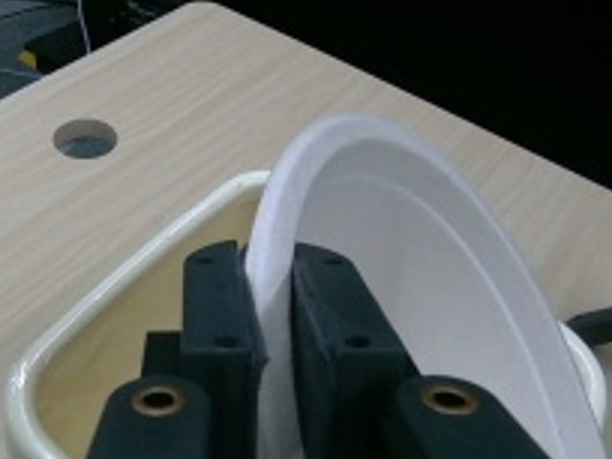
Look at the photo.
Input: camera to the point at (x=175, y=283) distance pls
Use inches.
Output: Approximately 10.0in.
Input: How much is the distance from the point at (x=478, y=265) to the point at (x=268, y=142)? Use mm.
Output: Approximately 337mm.
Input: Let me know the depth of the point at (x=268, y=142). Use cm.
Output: Approximately 53.2cm.
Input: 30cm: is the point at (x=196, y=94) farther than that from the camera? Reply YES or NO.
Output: YES.
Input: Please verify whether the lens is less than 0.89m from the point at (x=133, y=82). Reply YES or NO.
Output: YES.
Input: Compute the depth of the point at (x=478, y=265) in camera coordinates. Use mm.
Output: Approximately 216mm.
